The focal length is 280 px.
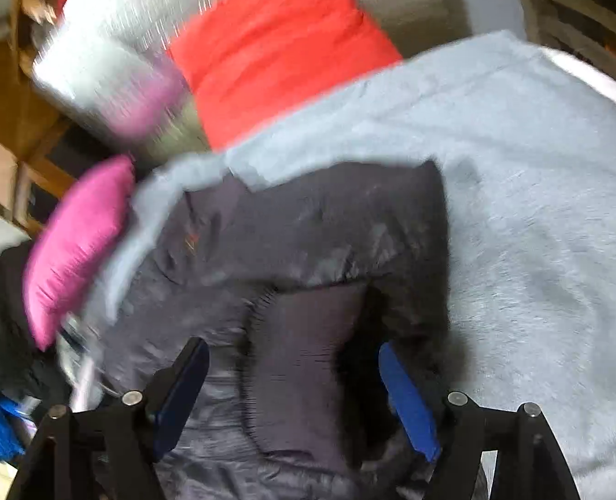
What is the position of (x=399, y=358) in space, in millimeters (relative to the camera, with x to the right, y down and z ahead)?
(34, 39, 94)

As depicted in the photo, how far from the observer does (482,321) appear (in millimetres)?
136

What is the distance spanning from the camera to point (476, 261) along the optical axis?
0.155 meters

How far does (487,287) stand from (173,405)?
167mm

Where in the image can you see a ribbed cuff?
(309,354)

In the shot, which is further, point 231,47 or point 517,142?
point 231,47

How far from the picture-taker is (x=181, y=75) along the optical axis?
601 millimetres

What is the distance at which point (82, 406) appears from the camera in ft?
1.434

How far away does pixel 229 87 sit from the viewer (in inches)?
18.62

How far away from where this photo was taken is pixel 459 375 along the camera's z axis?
13.0 centimetres

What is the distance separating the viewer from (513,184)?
158 mm

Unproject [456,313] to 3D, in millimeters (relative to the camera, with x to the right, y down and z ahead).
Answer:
(88, 37, 148)

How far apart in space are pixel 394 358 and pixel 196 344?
7.5 centimetres

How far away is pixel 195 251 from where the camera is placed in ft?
1.027

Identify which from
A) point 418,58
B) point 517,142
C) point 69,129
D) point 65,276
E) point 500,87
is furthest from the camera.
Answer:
point 69,129

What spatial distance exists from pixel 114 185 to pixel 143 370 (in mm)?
415

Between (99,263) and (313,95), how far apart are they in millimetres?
509

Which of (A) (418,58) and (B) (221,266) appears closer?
(B) (221,266)
